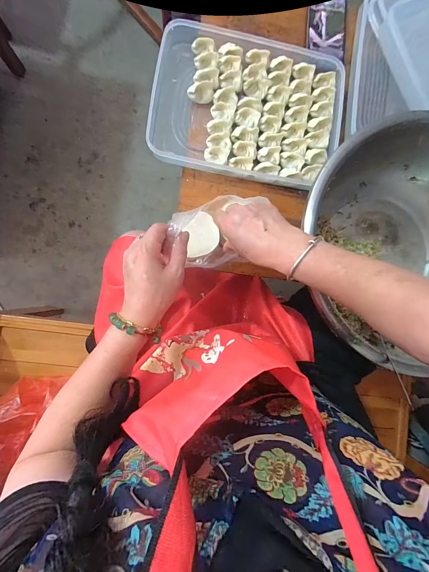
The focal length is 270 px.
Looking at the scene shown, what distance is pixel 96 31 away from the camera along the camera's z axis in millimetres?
1017

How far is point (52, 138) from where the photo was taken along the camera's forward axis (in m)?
0.98

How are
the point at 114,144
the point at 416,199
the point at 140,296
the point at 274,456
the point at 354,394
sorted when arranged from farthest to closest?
the point at 114,144
the point at 416,199
the point at 354,394
the point at 140,296
the point at 274,456

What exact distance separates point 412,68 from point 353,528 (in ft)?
2.23

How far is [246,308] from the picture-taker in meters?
0.61

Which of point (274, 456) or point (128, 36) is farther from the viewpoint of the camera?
point (128, 36)

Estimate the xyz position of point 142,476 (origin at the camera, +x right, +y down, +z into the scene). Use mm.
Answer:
(-54, 143, 201)

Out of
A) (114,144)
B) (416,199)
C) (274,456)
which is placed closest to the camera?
(274,456)

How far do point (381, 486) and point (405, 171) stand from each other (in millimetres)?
534

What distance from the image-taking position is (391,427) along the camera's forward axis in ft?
2.24

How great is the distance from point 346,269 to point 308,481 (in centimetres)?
19.8

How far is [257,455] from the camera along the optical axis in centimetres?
21.4

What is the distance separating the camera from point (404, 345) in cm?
27.3

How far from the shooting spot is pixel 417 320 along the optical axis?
259 millimetres

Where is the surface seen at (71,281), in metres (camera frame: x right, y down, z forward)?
(-0.513, -0.015, 0.963)

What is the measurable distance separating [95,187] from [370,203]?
3.004 feet

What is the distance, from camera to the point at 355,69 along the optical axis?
1.792 feet

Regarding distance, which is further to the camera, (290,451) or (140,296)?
(140,296)

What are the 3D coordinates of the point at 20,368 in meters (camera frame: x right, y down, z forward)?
(-0.416, 0.177, 0.575)

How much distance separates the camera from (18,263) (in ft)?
3.06

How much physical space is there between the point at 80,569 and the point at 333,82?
0.72 metres

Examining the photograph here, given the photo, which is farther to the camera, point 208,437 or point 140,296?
point 140,296

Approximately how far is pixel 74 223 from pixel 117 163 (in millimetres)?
283
